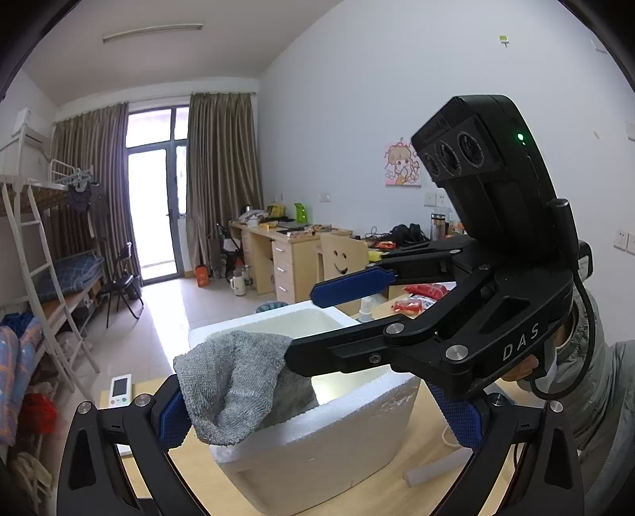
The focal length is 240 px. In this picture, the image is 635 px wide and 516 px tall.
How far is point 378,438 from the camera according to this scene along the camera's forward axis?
17.8 centimetres

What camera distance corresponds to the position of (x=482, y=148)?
0.076m

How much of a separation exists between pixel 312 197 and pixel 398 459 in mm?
2364

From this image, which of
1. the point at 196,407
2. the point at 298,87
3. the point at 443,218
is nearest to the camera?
the point at 196,407

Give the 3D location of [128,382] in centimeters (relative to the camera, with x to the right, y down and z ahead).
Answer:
(-34.6, 19.2, 31.3)

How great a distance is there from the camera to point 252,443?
0.117m

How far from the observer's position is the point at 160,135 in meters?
2.530

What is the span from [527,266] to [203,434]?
153mm

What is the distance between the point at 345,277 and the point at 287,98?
120.39 inches

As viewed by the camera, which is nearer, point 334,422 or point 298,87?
point 334,422

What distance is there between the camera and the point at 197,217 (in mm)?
2998

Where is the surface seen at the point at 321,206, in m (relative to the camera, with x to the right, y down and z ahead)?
(0.022, -0.661, 2.241)

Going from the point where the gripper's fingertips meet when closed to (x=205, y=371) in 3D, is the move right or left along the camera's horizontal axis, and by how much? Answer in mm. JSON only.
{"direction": "left", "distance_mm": 45}

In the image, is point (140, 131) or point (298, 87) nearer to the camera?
point (298, 87)

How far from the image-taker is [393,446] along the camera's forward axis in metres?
0.207

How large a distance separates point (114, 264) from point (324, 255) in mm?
3013

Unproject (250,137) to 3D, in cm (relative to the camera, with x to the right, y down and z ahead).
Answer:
(-101.9, -206.0, 310.9)

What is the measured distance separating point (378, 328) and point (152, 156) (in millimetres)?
3849

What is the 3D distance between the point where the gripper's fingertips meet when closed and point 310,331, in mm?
172

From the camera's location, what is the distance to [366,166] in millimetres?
1655

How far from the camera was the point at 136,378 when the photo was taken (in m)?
1.219

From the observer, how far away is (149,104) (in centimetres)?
218.1

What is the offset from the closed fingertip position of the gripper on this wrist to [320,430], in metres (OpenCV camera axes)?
(0.001, 0.062, 0.001)

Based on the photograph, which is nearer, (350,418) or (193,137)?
(350,418)

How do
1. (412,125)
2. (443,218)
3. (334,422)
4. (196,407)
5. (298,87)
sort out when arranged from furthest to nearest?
(298,87)
(412,125)
(443,218)
(334,422)
(196,407)

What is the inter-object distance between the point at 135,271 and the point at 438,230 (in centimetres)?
354.9

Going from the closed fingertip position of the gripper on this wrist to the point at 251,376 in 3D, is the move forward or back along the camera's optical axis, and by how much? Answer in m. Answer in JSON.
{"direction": "back", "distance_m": 0.030}
